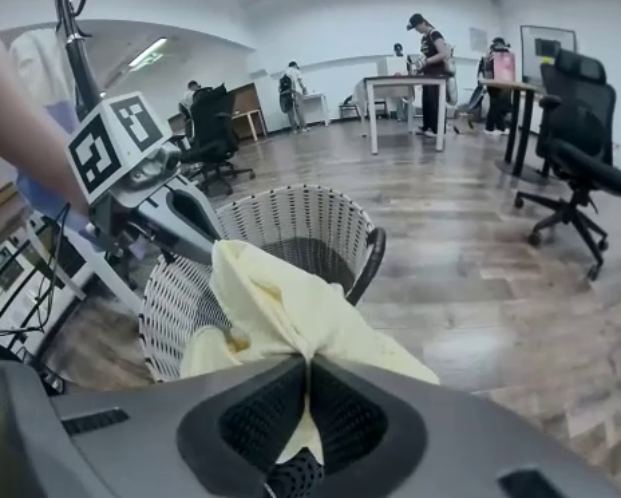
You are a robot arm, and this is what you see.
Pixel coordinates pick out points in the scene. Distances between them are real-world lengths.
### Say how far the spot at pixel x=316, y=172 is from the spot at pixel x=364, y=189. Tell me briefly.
approx 61 centimetres

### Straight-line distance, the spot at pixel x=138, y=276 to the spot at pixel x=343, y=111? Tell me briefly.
They're about 510 centimetres apart.

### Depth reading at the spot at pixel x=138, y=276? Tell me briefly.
The depth is 105 centimetres.

